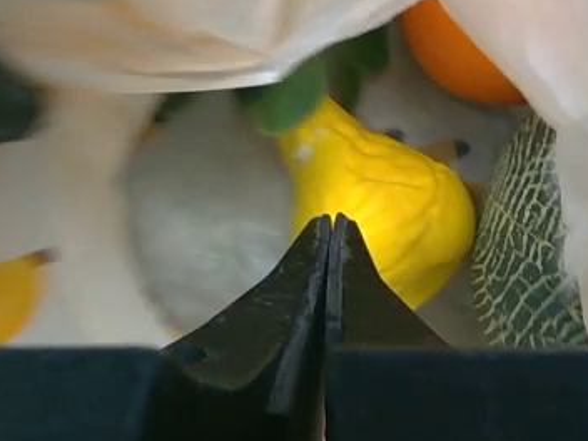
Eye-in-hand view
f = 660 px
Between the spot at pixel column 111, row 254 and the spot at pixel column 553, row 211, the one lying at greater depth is the spot at pixel column 111, row 254.
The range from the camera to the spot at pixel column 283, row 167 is 25.1 cm.
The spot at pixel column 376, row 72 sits 24.8 cm from the camera.
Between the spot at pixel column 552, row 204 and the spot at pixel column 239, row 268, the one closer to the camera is the spot at pixel column 552, row 204.
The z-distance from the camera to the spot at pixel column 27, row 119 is 15.9 cm.
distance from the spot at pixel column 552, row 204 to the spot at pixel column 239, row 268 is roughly 12.2 cm
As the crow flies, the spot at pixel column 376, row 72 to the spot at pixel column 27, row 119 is 13.4 cm.
